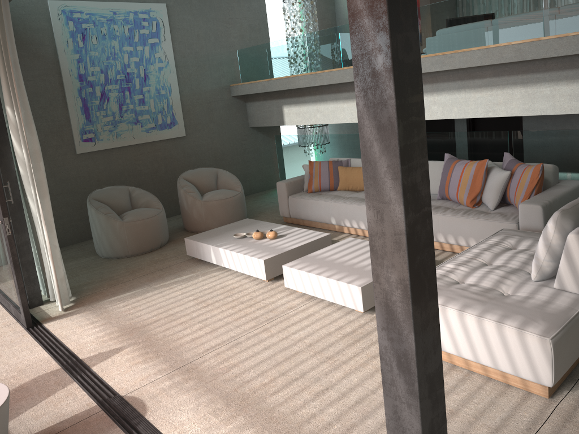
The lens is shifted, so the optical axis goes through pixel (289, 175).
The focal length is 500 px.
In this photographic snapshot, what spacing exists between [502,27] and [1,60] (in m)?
4.85

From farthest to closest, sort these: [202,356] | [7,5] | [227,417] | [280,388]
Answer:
[7,5] → [202,356] → [280,388] → [227,417]

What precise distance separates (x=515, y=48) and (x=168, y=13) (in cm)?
513

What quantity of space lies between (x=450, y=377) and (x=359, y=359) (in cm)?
58

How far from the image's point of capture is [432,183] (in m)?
5.71

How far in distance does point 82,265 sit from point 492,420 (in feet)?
16.0

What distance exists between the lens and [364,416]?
266cm

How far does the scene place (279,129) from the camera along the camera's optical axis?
30.7 feet

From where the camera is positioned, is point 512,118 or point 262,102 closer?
point 512,118

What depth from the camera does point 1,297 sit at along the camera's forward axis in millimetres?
4916

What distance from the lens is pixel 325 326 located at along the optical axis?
3.72 metres

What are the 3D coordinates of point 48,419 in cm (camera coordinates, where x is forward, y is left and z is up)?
(300, 145, -147)

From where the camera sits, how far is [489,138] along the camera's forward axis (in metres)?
6.15

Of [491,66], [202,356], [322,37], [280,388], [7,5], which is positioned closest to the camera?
[280,388]

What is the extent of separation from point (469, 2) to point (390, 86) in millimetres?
4825

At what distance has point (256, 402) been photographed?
289 cm

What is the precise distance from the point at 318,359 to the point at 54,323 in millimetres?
2472

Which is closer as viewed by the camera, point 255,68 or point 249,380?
point 249,380

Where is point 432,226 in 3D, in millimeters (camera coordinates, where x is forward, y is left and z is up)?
(1326, -379, -138)

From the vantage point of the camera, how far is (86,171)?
7023mm

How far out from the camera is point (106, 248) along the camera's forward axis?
6.01 metres

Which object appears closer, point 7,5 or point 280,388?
point 280,388

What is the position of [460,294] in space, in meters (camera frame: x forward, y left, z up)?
(3.05, -1.04, -0.73)
